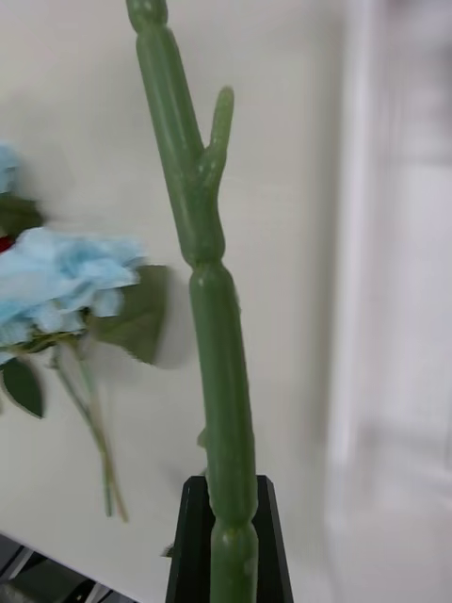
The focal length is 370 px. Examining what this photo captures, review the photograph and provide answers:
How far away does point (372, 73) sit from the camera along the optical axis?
220 mm

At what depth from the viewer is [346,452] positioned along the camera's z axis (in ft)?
0.86

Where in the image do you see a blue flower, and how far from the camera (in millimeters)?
[66, 277], 285 millimeters

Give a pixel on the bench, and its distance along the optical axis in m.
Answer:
(272, 141), 0.253 m

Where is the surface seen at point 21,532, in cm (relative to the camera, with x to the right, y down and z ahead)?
(-25.5, 29.3, 46.6)

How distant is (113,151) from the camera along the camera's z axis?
12.37 inches

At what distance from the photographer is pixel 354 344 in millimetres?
247

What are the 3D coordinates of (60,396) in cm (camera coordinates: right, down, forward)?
(-17.0, 9.9, 39.1)

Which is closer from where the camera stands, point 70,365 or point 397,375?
point 397,375

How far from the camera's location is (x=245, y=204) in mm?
269

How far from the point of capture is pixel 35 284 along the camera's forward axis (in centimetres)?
28.0

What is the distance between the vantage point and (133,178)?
12.16 inches

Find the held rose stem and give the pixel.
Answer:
(201, 235)

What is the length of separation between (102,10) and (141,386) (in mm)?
319

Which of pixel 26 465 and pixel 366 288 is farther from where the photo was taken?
pixel 26 465

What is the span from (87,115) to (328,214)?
0.751 ft

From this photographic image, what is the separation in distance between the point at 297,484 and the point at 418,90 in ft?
0.91

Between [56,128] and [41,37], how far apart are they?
80 mm

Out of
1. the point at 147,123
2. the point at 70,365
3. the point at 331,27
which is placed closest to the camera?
the point at 331,27

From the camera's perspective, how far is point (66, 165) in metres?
0.34
